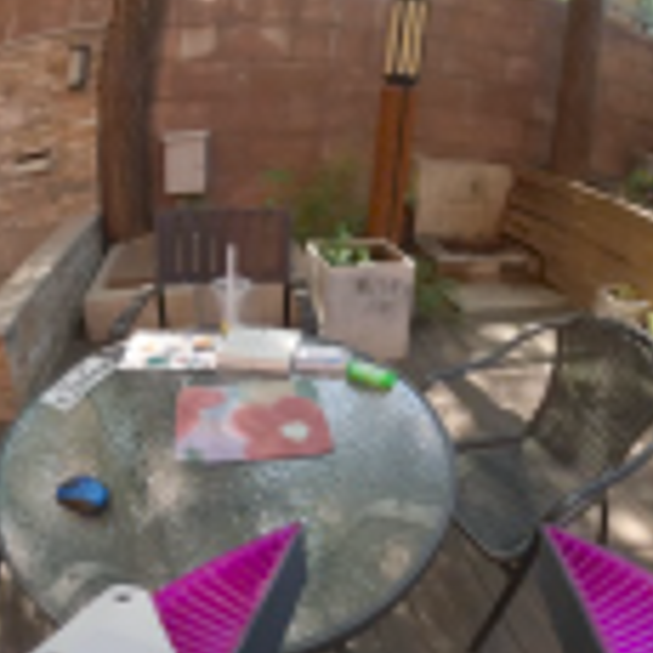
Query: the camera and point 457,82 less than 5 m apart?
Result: Yes
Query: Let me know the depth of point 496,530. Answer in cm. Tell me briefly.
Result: The distance between the lens and point 496,530 is 98.9 cm.
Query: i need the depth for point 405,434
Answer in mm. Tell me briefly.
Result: Point 405,434 lies at roughly 791 mm from the camera.
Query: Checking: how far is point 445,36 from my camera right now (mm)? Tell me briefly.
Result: In camera coordinates, point 445,36 has a depth of 3436 mm.
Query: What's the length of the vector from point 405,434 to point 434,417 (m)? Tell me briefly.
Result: The segment joining point 405,434 and point 434,417 has a length of 0.072 m.
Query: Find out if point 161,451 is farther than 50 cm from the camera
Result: Yes
